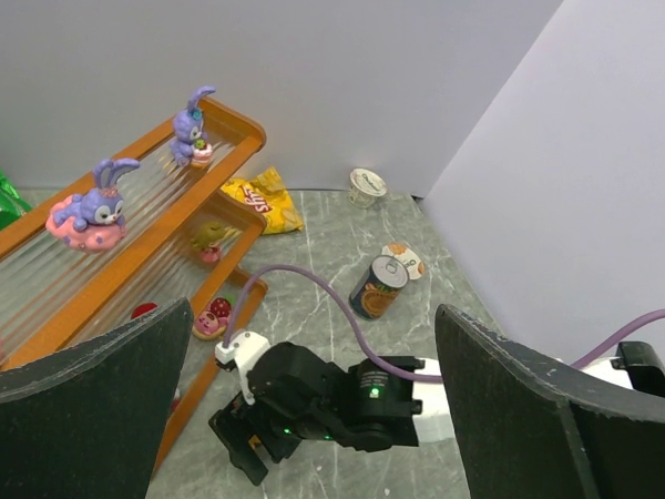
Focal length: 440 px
proximity winner the spot at pixel (72, 48) vs the spot at pixel (411, 329): The spot at pixel (72, 48).
camera-to-spot at pixel (339, 182) distance: 104.7 cm.
camera-to-spot at pixel (307, 282) distance: 83.1 cm.
the spot at pixel (528, 75) observed depth: 91.1 cm.
